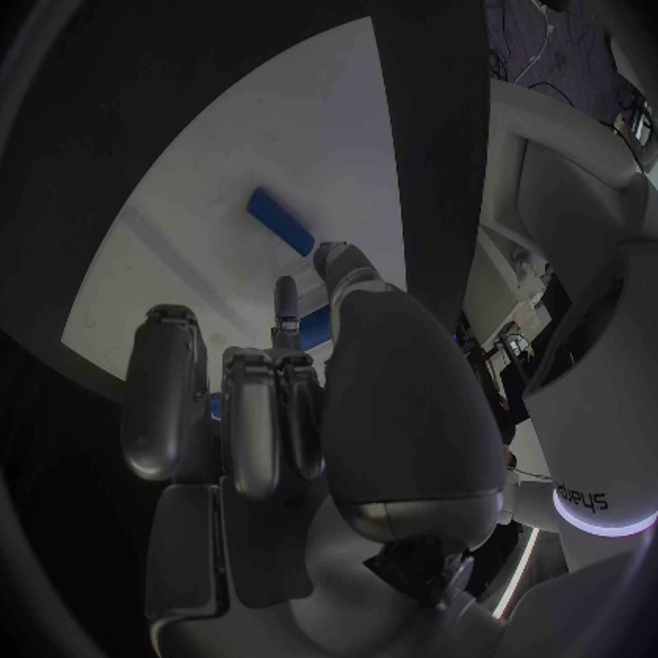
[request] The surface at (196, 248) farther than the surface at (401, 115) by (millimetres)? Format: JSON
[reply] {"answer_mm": 24}
